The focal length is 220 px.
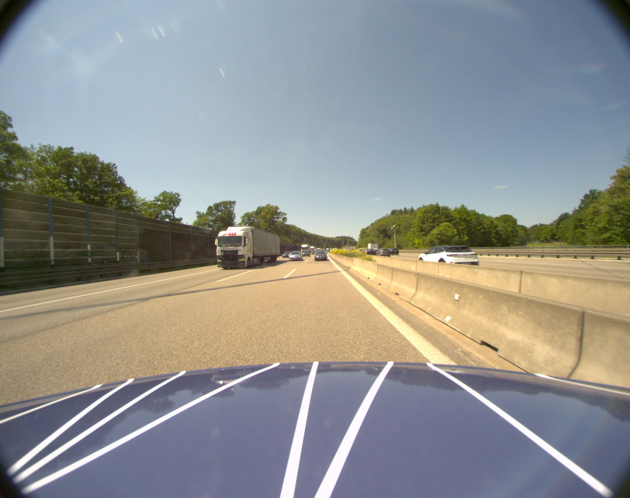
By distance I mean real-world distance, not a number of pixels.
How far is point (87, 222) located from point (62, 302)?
961 centimetres

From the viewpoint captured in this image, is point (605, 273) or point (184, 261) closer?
point (605, 273)

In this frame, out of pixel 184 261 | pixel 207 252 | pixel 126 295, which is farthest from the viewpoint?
pixel 207 252

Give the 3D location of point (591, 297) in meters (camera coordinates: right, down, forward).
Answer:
(4.62, 0.77, 3.70)

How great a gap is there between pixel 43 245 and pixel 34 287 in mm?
2325

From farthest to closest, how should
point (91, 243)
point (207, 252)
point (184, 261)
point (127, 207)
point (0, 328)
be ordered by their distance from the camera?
1. point (127, 207)
2. point (207, 252)
3. point (184, 261)
4. point (91, 243)
5. point (0, 328)

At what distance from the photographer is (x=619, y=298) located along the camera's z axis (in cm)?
336

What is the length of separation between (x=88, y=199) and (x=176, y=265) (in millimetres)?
31324

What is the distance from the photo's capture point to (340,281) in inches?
447

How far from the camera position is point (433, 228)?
51837mm

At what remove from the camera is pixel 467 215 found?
2929 inches

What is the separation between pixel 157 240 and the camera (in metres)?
20.9

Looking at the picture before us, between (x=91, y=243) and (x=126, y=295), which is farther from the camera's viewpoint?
(x=91, y=243)

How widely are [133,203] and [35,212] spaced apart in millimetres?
32236

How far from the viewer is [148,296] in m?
8.94

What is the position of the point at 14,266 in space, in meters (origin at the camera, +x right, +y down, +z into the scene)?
(-15.11, 0.73, 11.07)

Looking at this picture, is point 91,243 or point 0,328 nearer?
point 0,328

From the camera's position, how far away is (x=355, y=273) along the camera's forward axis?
46.1 feet

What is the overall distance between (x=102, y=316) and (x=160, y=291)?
12.6 ft

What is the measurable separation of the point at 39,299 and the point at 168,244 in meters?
14.4

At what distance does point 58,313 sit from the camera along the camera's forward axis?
21.8 feet

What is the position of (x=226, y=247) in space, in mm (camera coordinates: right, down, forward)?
(-7799, -345, 19207)

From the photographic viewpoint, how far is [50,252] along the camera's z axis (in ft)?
41.3
